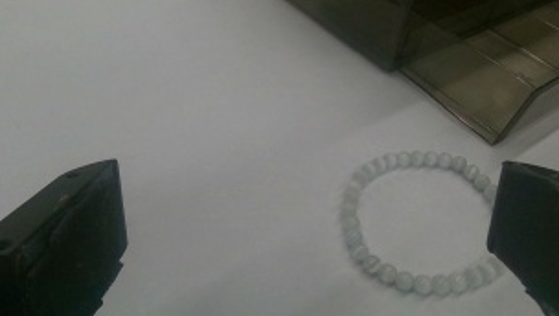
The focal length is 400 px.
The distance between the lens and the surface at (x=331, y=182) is 15.8 centimetres.
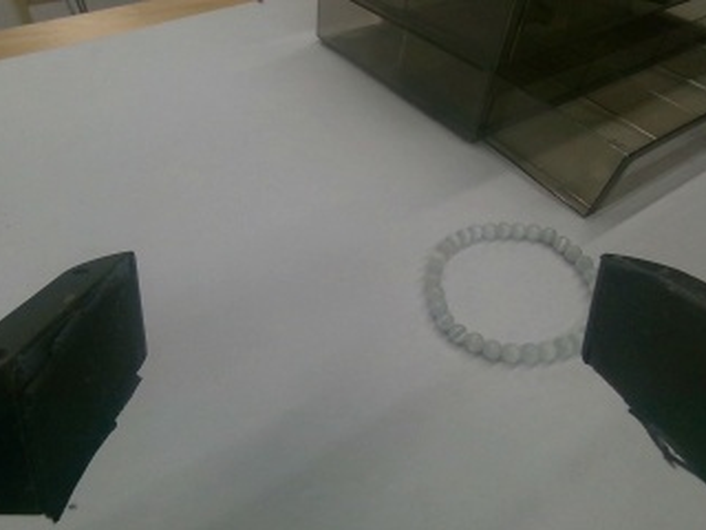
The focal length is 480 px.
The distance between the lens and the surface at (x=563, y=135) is 20.1 centimetres.
